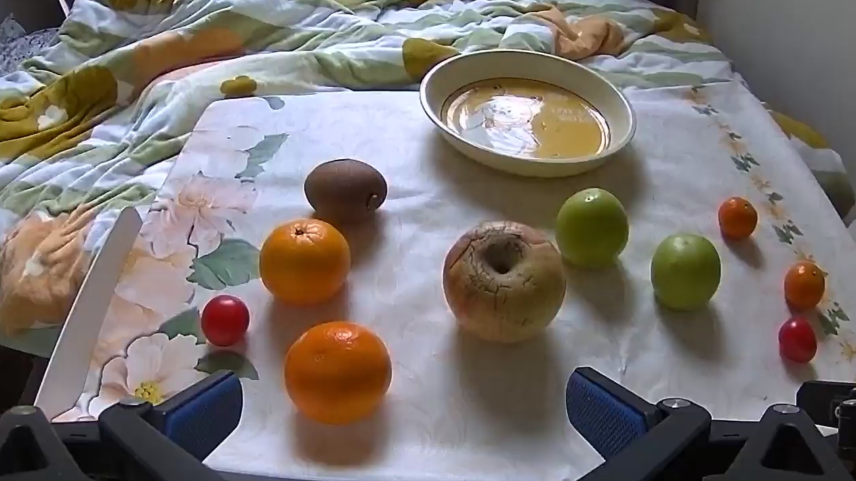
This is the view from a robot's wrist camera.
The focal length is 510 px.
Prompt: If the length of the red tomato at (224, 319) is found by multiplying the length of the orange at (337, 368) by some factor, would a factor smaller than 1 be wrong?
Response: no

Prompt: If someone wrote a plus sign in front of their answer for the length of the orange at (337, 368) minus the length of the red tomato at (224, 319), did they err?
Response: no

Prompt: If only the left half of the picture were kept, would the red tomato at (224, 319) be cropped out?
Response: no

